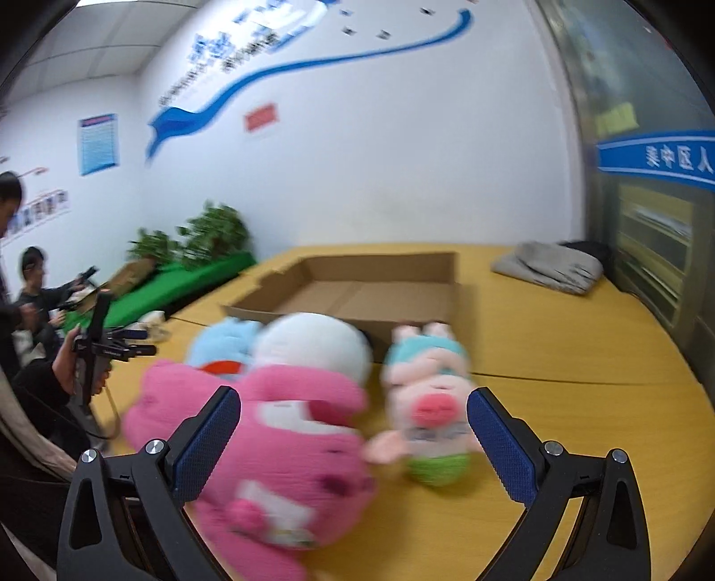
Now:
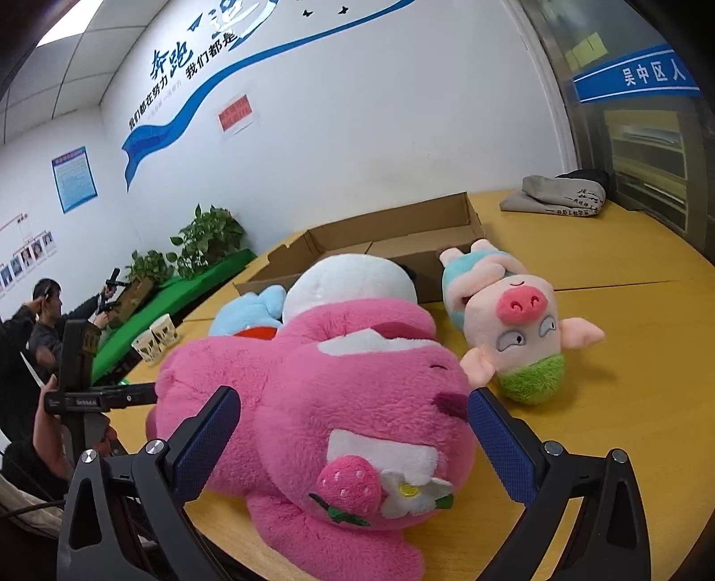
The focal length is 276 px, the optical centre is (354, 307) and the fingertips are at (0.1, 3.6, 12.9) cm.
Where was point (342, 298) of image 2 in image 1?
[298, 361]
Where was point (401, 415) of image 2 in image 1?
[293, 483]
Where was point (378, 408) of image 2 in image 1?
[279, 474]
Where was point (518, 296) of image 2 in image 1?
[431, 403]
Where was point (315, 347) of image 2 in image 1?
[256, 410]
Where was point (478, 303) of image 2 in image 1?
[401, 397]
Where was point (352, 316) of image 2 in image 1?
[296, 384]
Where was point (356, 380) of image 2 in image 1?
[271, 449]
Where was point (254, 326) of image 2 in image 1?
[225, 359]
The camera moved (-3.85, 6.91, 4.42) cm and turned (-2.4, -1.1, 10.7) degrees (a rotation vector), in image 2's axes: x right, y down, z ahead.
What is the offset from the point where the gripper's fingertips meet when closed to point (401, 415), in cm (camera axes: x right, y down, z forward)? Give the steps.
Same point in image 1: (293, 483)
Lens distortion: too large to triangulate
Estimated depth: about 12.5 cm
Right of the camera: about 2.3 cm
Down from the camera: about 5.2 cm
Offset = (right, down, depth) - fingertips = (2.3, 5.2, 12.5) - (0.1, 3.6, 12.9) = (2.2, 1.6, -0.4) cm
Is that point where the fingertips would close? maybe
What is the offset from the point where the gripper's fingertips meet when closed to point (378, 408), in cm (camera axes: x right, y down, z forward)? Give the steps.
Same point in image 1: (279, 474)
Lens distortion: too large to triangulate
Estimated depth: about 12.9 cm
Right of the camera: about 1.2 cm
Down from the camera: about 5.0 cm
Offset = (right, down, depth) - fingertips = (1.2, 5.0, 12.9) - (0.1, 3.6, 12.9) = (1.1, 1.4, 0.0) cm
Is that point where the fingertips would close? maybe
